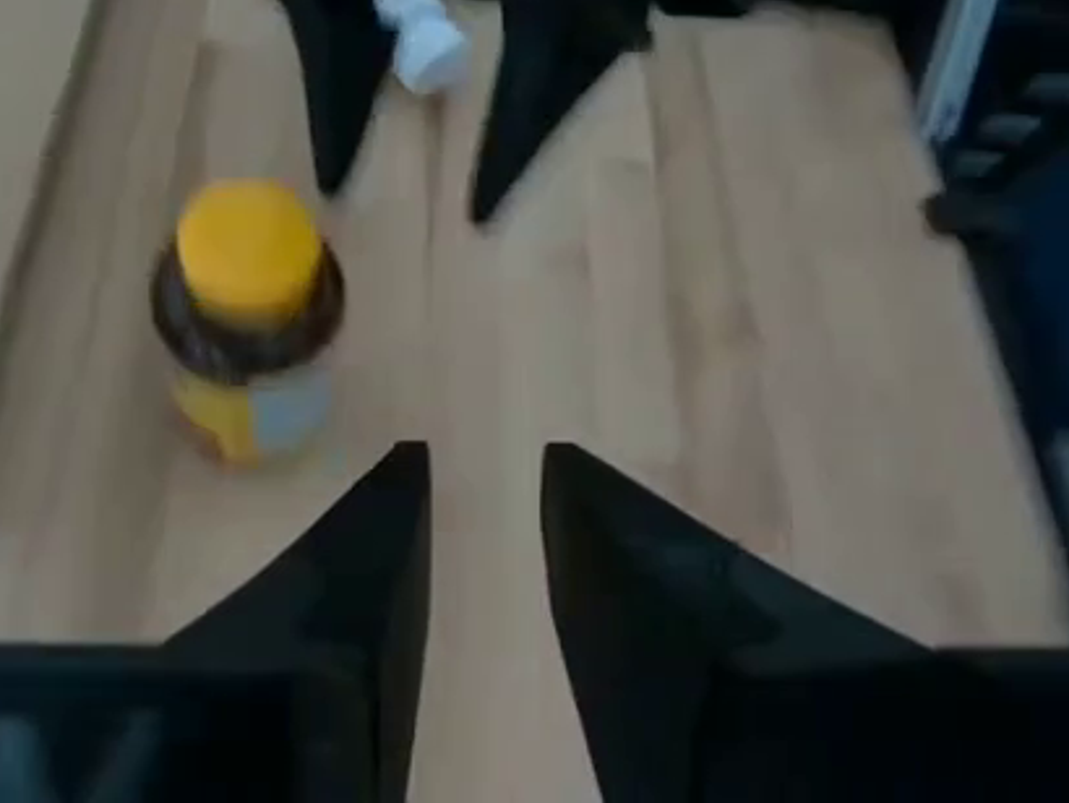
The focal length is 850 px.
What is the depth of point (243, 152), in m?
0.46
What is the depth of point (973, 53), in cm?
55.5
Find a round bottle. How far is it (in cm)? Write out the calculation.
Pixel: (248, 282)
Edges: (157, 321), (340, 321)
Size in the image = 340 - 157 = 183 px
Real size ≈ 6.2 cm
Depth = focal length × real size / size in the image = 850 × 6.2 / 183 = 28.8 cm
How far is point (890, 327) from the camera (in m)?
0.48
